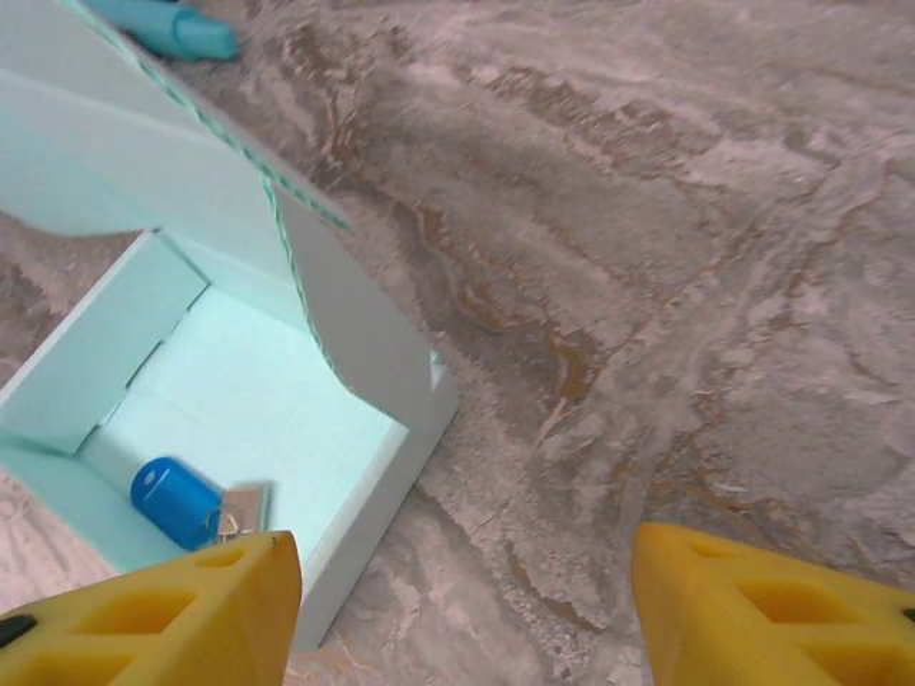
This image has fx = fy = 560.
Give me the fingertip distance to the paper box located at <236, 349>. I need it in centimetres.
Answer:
19.3 cm
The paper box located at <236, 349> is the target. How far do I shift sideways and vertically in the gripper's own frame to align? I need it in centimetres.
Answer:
left by 10.2 cm, down by 3.9 cm
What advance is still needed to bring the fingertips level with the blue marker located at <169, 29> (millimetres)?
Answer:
330 mm
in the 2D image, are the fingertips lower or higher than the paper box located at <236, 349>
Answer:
lower
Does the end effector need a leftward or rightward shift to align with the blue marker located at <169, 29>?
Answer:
left
